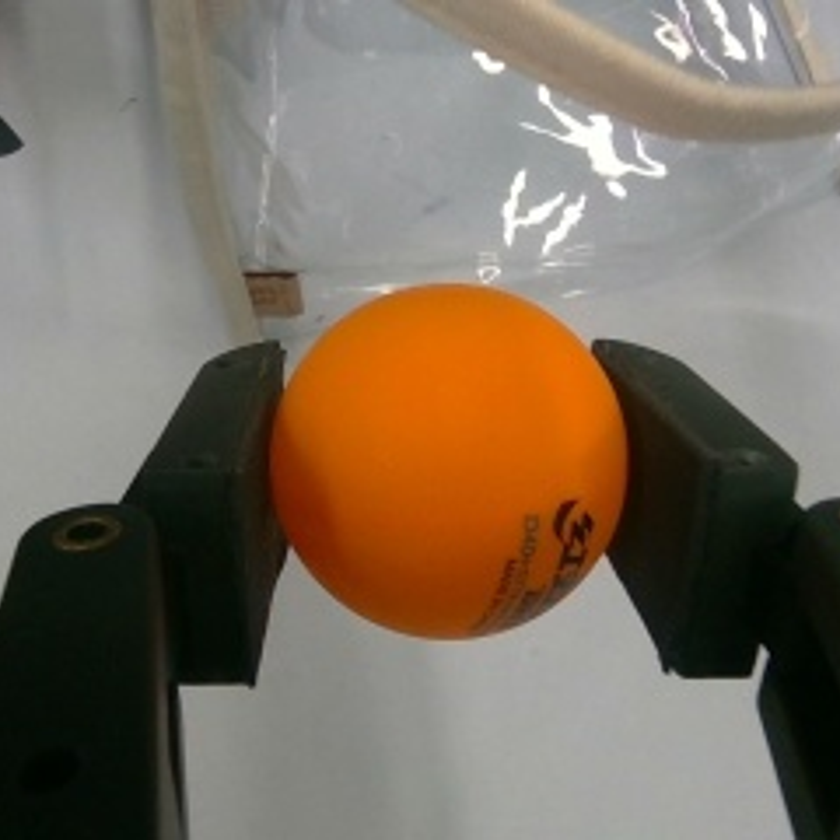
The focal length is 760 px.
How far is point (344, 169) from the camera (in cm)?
31.3
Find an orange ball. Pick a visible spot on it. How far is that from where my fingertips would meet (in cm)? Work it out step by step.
Where the fingertips would meet: at (443, 464), depth ≈ 11.2 cm
Orange ball: at (449, 435), depth ≈ 8.3 cm
Ahead = object depth - fingertip depth = 8.3 - 11.2 = -2.9 cm
Right of the fingertips ≈ -0.2 cm
Down from the fingertips ≈ -0.5 cm
Distance = √(ahead² + right² + down²) = √((-2.9)² + (-0.2)² + (-0.5)²) = 2.9 cm
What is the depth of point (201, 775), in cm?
27.7
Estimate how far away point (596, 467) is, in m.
0.087
